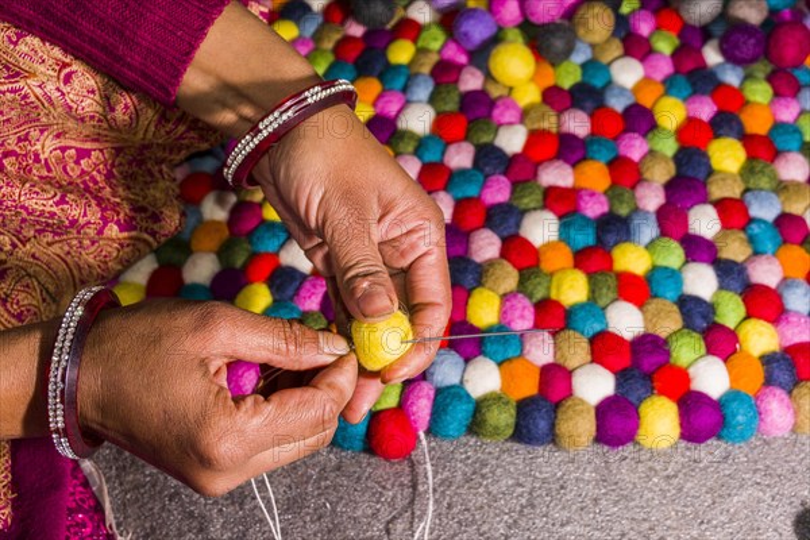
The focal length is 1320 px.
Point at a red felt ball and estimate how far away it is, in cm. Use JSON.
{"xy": [392, 434], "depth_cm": 57.1}
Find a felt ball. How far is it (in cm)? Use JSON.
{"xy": [658, 423], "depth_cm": 57.1}
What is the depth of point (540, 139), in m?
0.659
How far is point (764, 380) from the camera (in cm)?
59.0
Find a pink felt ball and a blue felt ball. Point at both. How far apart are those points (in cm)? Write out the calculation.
Pink felt ball: at (774, 412), depth ≈ 57.8 cm
Blue felt ball: at (451, 412), depth ≈ 57.5 cm
Offset across the image ≈ 14.1 cm
Depth offset = 57.8 - 57.5 = 0.3 cm
Total distance = √(offset across the image² + depth offset²) = √(14.1² + 0.3²) = 14.1 cm
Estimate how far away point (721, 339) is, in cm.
59.5
